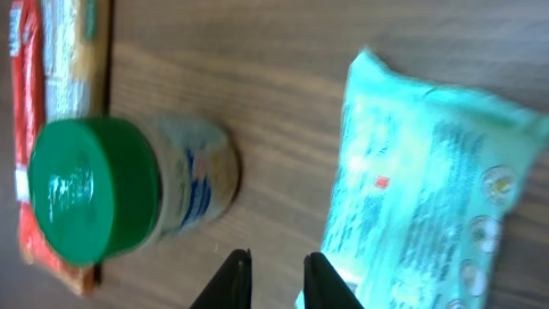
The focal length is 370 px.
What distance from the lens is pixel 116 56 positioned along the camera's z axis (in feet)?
0.87

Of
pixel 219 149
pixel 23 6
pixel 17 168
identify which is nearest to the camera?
pixel 219 149

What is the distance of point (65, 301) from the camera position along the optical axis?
334mm

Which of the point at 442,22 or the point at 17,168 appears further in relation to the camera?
the point at 17,168

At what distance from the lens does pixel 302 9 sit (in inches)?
7.28

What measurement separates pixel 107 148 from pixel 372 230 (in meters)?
0.11

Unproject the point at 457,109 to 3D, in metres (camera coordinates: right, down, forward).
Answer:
(0.067, -0.017, 0.133)

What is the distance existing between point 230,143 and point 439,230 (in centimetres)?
12.0

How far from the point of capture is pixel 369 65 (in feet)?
0.54

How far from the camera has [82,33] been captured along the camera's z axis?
24.9 centimetres

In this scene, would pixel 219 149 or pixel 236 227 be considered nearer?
pixel 219 149

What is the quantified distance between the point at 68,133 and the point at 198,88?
3.45 inches

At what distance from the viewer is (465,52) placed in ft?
0.49

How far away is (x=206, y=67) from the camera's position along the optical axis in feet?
0.73

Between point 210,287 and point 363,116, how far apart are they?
10.2cm

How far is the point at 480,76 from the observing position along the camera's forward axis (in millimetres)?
147

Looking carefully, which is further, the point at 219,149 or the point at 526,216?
the point at 219,149

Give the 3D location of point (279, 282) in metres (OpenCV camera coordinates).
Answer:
(0.003, 0.072, 0.211)

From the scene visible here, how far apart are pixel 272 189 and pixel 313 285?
13.1cm

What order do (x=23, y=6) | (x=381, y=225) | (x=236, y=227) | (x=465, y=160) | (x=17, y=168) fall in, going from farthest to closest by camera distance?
(x=17, y=168) → (x=23, y=6) → (x=236, y=227) → (x=381, y=225) → (x=465, y=160)

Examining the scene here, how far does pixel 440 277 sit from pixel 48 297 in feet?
1.16

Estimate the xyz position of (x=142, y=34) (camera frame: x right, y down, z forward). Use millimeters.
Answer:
(-90, -82, 249)

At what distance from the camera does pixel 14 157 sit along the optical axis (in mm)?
360
